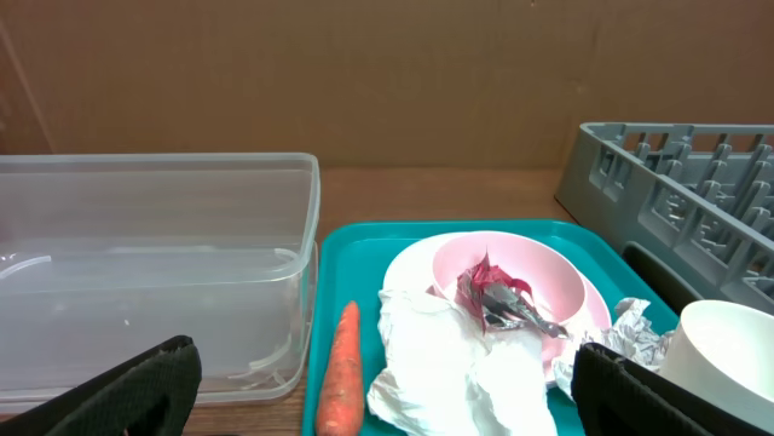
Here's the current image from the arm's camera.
(1) In standard image coordinates, is the x value of the pink bowl at (527, 259) greater than half the image width?
Solution: yes
(2) Hit the cup at (718, 361) sideways toward the farthest side edge of the frame. Which way is that, left or right?
Solution: left
(3) In image pixel coordinates, with x growing rightward, does the carrot at (340, 407) have a larger x value than the cup at (718, 361)?
Solution: no
